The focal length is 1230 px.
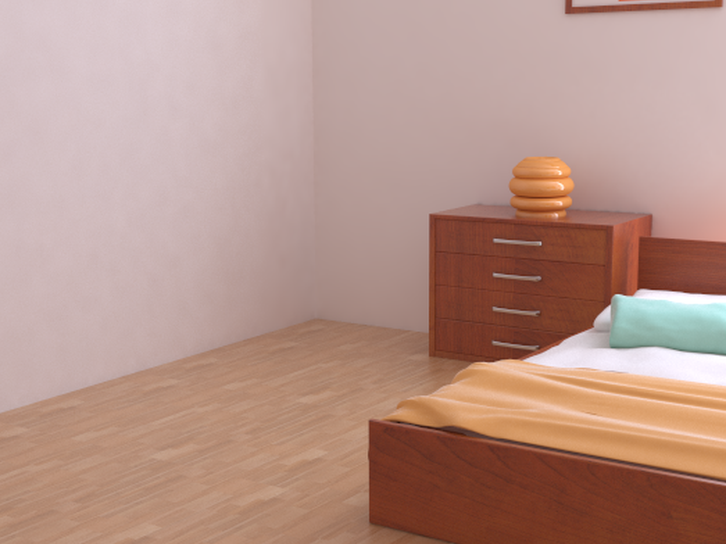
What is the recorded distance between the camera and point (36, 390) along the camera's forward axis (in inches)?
182

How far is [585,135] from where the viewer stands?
17.3 feet

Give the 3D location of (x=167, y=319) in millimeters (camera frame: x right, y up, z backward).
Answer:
(-839, -205, -5230)

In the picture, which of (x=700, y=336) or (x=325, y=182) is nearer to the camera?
(x=700, y=336)

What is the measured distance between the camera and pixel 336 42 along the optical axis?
5875mm

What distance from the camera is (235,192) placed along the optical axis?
555 centimetres

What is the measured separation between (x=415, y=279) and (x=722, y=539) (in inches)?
121

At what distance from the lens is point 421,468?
3277 millimetres

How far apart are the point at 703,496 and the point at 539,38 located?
9.43ft

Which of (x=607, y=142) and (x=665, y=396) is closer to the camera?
(x=665, y=396)

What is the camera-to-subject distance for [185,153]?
17.2 feet

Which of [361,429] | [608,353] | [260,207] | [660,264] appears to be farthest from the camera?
[260,207]

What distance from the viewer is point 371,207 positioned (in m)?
5.90

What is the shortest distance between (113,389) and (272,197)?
1385 mm

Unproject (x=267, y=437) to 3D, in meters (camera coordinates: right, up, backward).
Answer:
(-0.33, -0.57, -4.18)

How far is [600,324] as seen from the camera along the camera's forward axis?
172 inches

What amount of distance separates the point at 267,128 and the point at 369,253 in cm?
78

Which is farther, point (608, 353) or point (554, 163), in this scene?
point (554, 163)

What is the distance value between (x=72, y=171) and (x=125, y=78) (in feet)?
1.54

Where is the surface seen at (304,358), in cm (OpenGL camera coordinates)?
(-25, -38, -532)

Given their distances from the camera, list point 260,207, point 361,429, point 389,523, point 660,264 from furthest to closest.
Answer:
1. point 260,207
2. point 660,264
3. point 361,429
4. point 389,523

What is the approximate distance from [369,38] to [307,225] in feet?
3.13

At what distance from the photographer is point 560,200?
16.6ft
